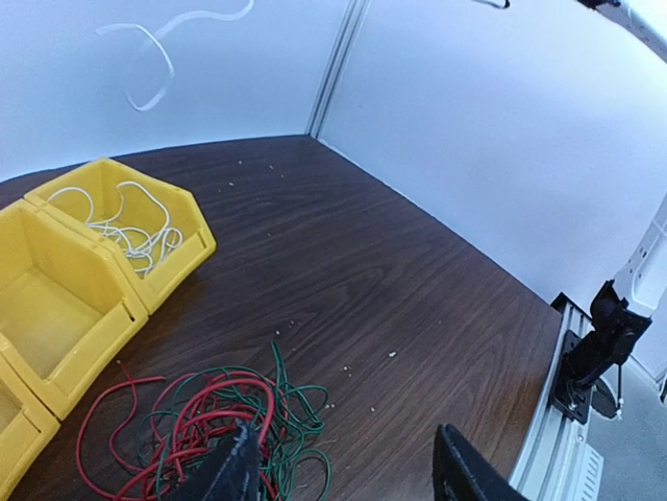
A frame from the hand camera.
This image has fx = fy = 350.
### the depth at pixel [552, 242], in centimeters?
59.8 cm

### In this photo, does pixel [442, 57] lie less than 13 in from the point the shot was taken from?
no

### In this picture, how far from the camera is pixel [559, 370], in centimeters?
41.7 cm

